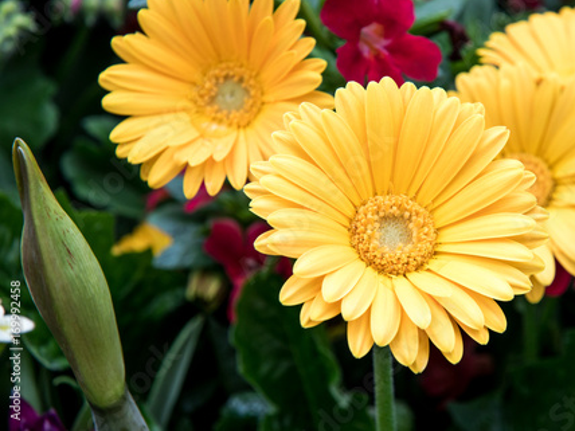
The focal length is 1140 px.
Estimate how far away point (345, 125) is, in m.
0.338
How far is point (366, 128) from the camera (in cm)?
34.3
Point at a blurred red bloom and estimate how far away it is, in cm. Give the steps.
Pixel: (239, 255)
Opposite edges: (225, 219), (234, 320)
Apparent span = √((234 - 225)² + (320 - 219)²) = 101 px
Real span ≈ 4.1 cm
Depth = focal length · real span / apparent span = 1140 · 4.1 / 101 = 46.3 cm
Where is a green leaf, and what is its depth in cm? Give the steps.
Pixel: (290, 364)
Opposite edges: (242, 290), (340, 428)
Apparent span = √((340 - 242)² + (428 - 290)²) = 169 px
Real span ≈ 6.7 cm
Depth = focal length · real span / apparent span = 1140 · 6.7 / 169 = 45.2 cm
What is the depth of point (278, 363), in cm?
45.5
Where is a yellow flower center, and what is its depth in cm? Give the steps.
Pixel: (392, 234)
Opposite edges: (355, 216), (433, 253)
Apparent span = √((433 - 355)² + (253 - 216)²) = 86 px
Real span ≈ 2.7 cm
Depth = focal length · real span / apparent span = 1140 · 2.7 / 86 = 35.8 cm
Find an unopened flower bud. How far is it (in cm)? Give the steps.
Pixel: (67, 286)
Opposite edges: (16, 141), (110, 404)
Apparent span = √((110 - 16)² + (404 - 141)²) = 279 px
Real span ≈ 7.8 cm
Depth = focal length · real span / apparent span = 1140 · 7.8 / 279 = 31.9 cm
